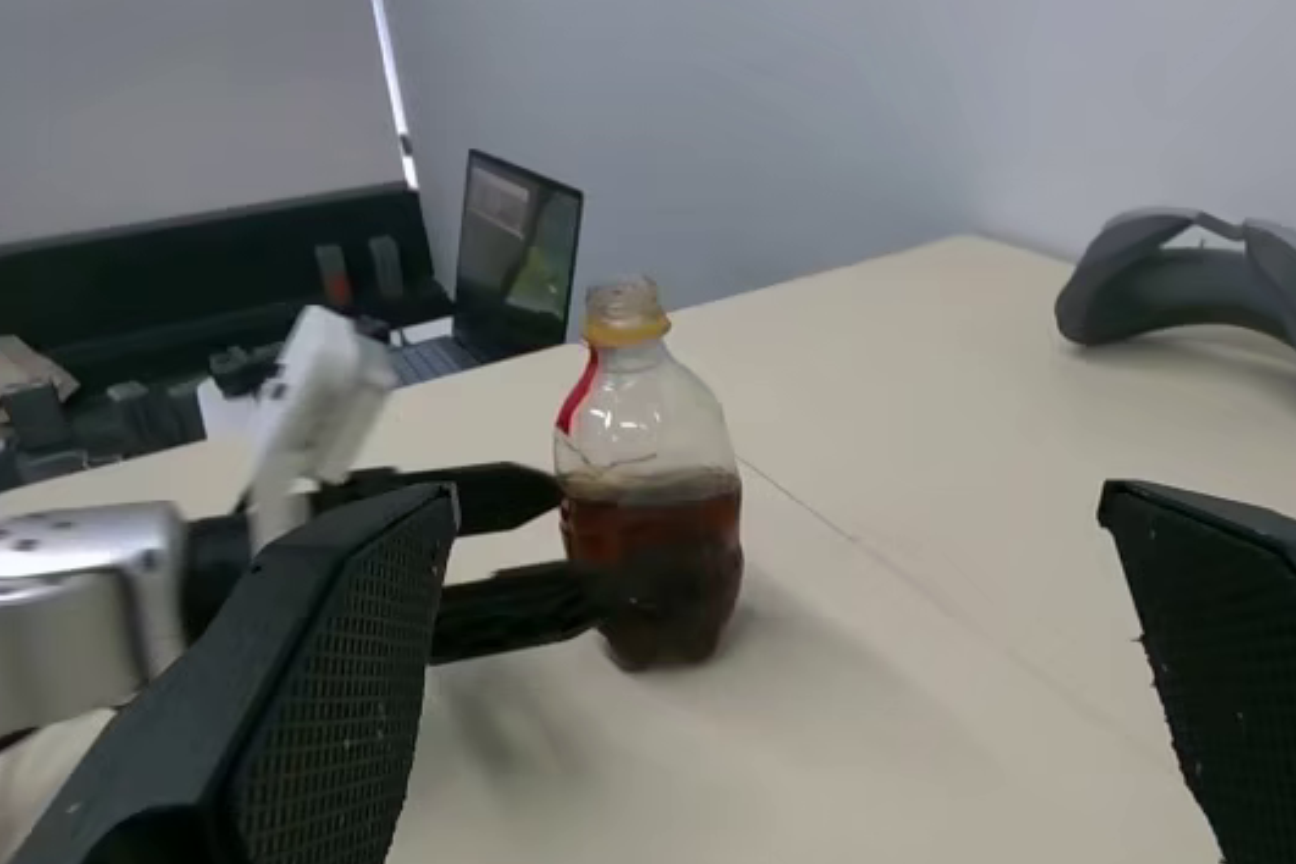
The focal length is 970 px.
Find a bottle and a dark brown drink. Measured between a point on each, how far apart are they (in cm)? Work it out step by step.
Bottle: at (643, 452), depth ≈ 33.7 cm
Dark brown drink: at (665, 550), depth ≈ 34.7 cm
Difference in the image plane ≈ 3.6 cm
Depth difference = 34.7 − 33.7 = 1.0 cm
Distance = √(difference in the image plane² + depth difference²) = √(3.6² + 1.0²) = 3.7 cm
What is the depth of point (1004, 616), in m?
0.39
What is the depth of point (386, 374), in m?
0.29
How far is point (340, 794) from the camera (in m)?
0.07
